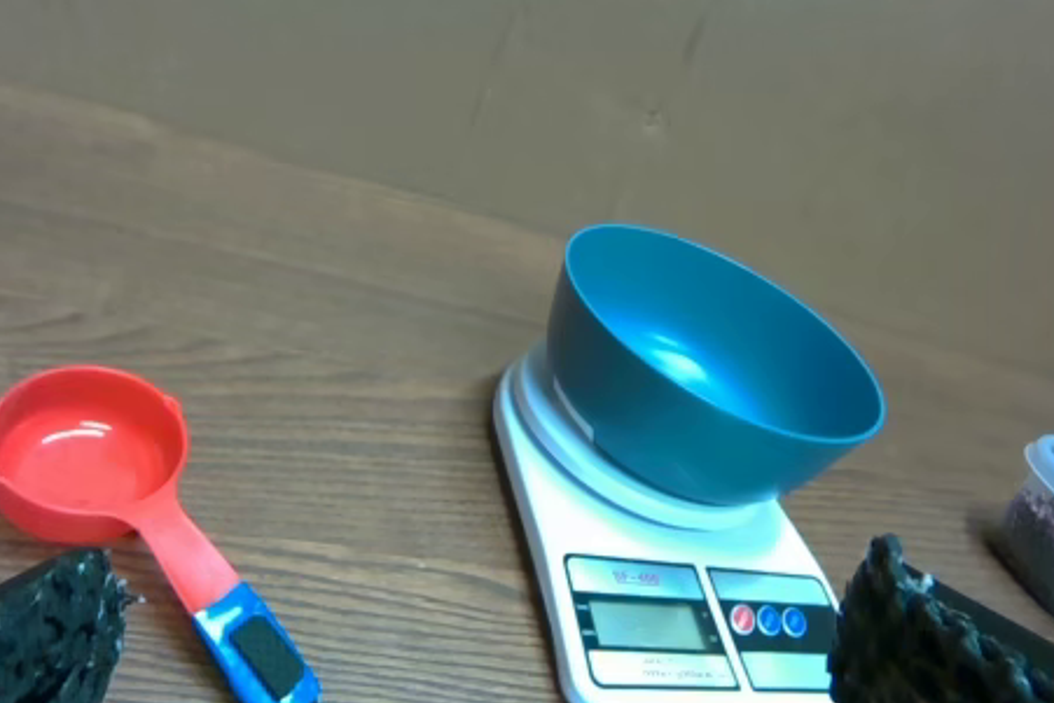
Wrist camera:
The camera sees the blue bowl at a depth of 44.8 centimeters.
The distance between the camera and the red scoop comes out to 28.3 centimeters.
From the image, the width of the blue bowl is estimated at 13.6 centimeters.
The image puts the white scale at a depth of 32.2 centimeters.
